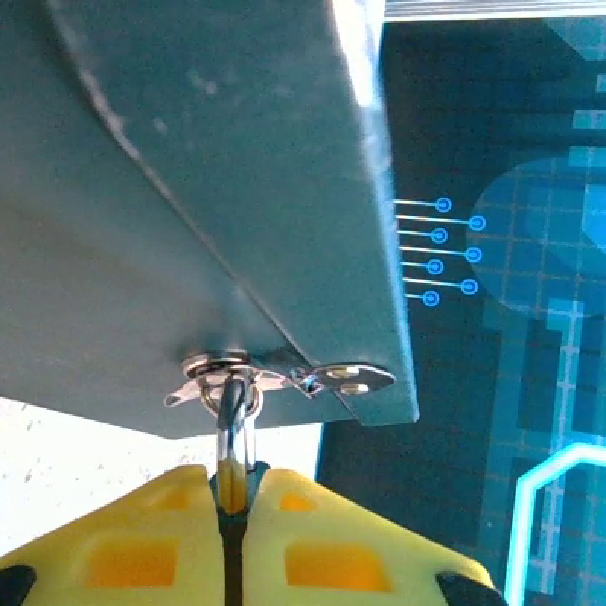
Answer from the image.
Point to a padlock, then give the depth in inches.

(233, 442), 3.4 inches

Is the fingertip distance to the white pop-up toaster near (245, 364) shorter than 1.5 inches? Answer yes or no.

not found

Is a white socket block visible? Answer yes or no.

no

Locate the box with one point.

(43, 149)

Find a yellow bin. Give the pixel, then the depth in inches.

not in view

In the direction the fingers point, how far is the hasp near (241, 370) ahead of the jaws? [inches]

0.4

